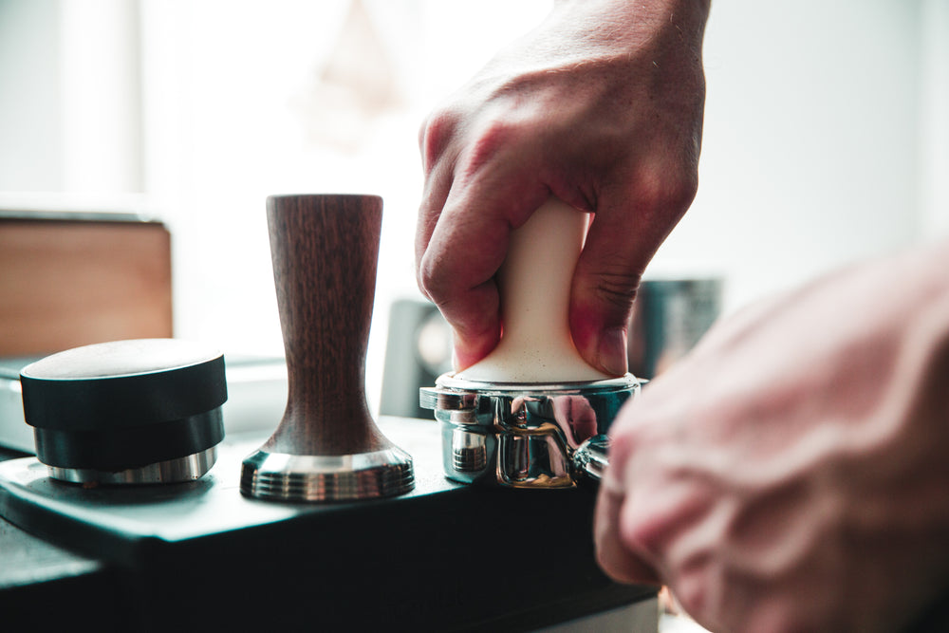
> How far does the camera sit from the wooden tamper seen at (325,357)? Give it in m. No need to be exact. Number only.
0.37
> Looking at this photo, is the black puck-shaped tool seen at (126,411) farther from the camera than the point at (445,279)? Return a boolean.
false
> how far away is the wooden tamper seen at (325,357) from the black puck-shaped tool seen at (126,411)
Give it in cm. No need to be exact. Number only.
7
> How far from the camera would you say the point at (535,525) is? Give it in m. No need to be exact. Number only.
0.37
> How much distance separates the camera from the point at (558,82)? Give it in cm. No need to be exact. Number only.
41
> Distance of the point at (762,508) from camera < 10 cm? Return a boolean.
false
